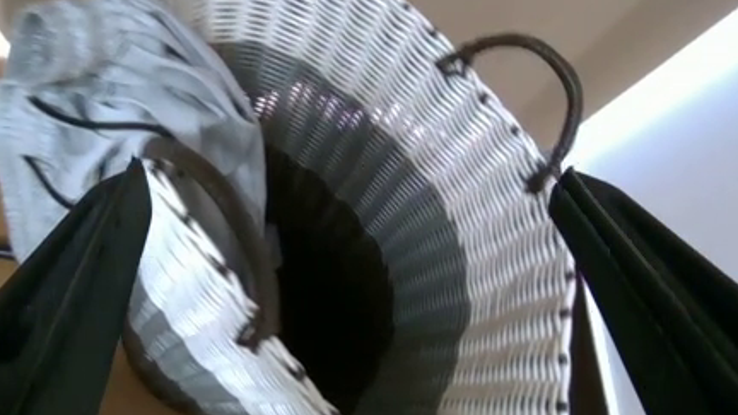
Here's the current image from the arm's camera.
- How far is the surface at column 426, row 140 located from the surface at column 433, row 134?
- 0.013 m
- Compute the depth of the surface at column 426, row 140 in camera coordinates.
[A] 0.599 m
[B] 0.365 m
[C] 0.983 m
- A
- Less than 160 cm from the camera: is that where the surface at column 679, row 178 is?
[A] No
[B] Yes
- B
